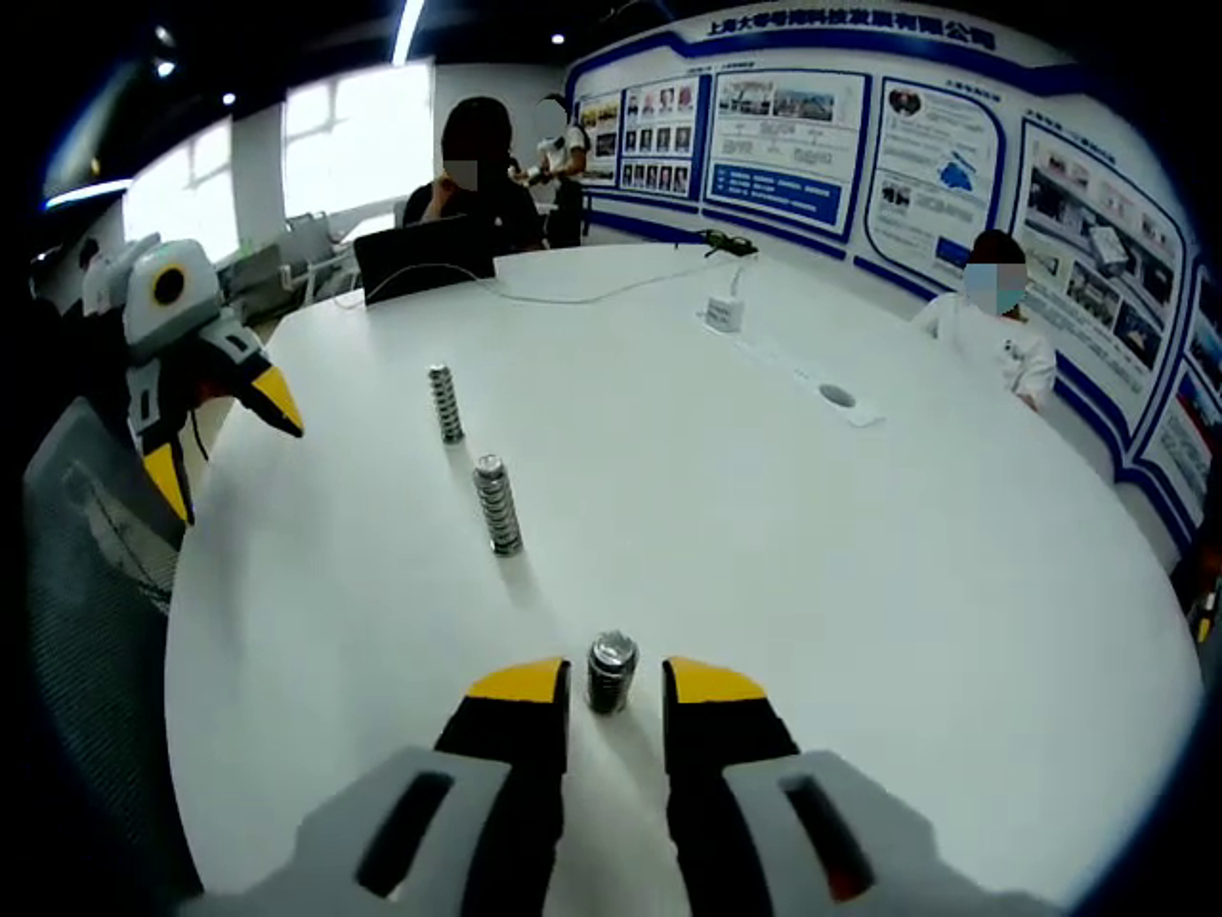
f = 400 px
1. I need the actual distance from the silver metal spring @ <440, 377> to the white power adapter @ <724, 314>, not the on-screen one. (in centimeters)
32.9 cm
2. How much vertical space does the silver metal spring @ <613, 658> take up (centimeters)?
5.7 cm
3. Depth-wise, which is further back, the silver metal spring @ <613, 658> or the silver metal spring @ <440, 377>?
the silver metal spring @ <440, 377>
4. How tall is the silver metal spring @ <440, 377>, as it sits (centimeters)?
5.4 cm
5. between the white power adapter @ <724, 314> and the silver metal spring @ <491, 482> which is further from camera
the white power adapter
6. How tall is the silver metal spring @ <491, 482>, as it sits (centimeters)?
5.7 cm
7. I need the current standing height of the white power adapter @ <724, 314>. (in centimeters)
4.0 cm
